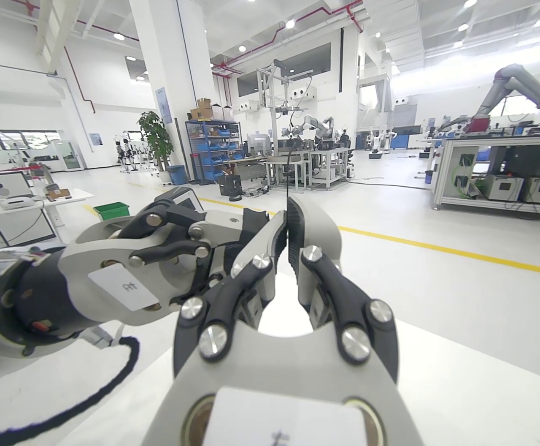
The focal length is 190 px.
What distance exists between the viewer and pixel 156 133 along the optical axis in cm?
445.4

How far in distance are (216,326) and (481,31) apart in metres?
8.690

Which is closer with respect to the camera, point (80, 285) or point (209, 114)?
point (80, 285)

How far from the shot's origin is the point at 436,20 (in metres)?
4.968

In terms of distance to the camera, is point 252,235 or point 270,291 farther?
point 252,235

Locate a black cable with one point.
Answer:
(98, 396)

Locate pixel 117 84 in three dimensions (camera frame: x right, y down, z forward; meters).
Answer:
(-5.218, -3.848, 5.824)

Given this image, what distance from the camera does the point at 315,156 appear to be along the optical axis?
403.8 centimetres

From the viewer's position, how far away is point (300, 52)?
6.191 meters

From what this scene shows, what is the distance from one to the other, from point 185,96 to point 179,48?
850 millimetres

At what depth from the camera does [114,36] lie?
5.353 meters

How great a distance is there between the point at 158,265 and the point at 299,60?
7.955 m

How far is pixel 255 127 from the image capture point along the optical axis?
20.095 ft

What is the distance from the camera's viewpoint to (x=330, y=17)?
522.3 cm

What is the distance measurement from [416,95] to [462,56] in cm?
130.6

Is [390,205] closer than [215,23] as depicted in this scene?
Yes

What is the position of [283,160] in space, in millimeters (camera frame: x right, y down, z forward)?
(-52, -1019, 3969)

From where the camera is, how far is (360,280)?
145.5 centimetres

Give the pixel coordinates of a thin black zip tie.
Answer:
[288,178]
